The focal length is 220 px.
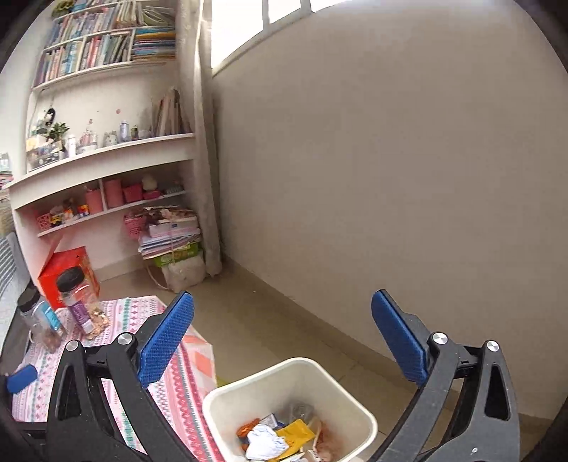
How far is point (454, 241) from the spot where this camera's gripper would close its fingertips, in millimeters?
392

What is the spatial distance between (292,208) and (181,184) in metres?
0.790

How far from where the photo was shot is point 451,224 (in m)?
0.333

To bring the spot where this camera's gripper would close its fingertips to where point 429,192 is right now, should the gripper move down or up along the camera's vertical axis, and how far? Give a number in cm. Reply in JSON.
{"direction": "up", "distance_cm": 11.5}

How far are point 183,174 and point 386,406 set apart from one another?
1.362 metres

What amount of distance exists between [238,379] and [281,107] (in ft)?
2.786

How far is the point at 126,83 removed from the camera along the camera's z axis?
0.830 m

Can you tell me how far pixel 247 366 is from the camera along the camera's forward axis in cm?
60.1

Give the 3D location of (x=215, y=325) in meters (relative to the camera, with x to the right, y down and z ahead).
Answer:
(-0.274, 0.371, 0.784)

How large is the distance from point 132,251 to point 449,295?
153.4 centimetres

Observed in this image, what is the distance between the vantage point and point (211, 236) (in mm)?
1034

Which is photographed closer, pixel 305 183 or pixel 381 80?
pixel 381 80

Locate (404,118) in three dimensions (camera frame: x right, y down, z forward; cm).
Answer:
(24.6, -23.1, 35.2)

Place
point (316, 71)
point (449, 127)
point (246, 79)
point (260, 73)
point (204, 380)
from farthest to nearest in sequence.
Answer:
point (246, 79)
point (260, 73)
point (316, 71)
point (204, 380)
point (449, 127)

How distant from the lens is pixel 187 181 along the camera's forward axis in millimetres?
1055

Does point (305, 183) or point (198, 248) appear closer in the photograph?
point (305, 183)

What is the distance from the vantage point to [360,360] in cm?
58.1

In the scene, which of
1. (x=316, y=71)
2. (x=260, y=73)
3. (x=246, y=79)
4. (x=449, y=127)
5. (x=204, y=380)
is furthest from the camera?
(x=246, y=79)

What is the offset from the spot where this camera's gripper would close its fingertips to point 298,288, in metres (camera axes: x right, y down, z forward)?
(0.048, 0.162, 0.628)

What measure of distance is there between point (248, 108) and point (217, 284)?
0.825 metres

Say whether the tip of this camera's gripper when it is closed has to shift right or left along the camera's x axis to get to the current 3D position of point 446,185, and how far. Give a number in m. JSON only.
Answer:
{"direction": "right", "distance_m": 0.309}

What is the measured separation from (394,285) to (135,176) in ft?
4.280

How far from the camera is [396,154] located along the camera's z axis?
0.393m

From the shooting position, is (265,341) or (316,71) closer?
(316,71)

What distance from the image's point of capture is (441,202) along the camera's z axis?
343 mm

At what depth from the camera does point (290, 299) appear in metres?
0.804

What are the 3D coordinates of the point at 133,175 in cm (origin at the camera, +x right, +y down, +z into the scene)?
(-85.2, -32.1, 99.2)
